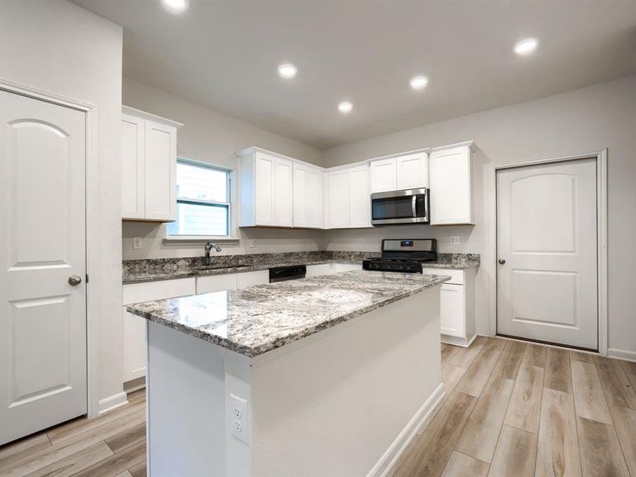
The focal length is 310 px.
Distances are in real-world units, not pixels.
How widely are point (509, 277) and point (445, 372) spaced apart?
5.59 ft

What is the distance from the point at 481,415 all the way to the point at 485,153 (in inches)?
119

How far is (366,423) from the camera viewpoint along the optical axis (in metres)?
1.42

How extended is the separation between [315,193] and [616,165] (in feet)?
11.1

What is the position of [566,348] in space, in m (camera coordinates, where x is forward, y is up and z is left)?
(3.47, -1.18, -2.65)

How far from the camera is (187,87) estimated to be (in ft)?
10.3

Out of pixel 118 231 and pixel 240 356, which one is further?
pixel 118 231

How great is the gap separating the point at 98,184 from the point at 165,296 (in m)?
1.00

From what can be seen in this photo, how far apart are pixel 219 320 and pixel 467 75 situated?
324 cm

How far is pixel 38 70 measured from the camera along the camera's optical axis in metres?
1.83

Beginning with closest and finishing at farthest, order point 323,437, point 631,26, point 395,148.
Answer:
1. point 323,437
2. point 631,26
3. point 395,148

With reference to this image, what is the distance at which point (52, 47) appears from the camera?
189 cm

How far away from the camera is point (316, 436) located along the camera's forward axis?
1120 millimetres

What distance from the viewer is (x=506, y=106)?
3.79 meters

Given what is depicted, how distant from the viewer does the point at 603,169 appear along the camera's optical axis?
129 inches

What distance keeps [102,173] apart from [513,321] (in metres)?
4.41

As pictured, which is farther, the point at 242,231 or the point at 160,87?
the point at 242,231

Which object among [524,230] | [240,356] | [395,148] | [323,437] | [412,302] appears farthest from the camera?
[395,148]

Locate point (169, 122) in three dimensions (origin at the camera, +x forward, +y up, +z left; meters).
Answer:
(2.81, 1.07, 1.38)

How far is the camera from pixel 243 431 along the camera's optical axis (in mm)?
879

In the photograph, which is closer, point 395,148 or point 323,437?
point 323,437

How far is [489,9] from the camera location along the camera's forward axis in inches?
85.5

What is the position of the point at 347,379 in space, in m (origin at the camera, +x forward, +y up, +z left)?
(1.31, -0.59, -0.12)
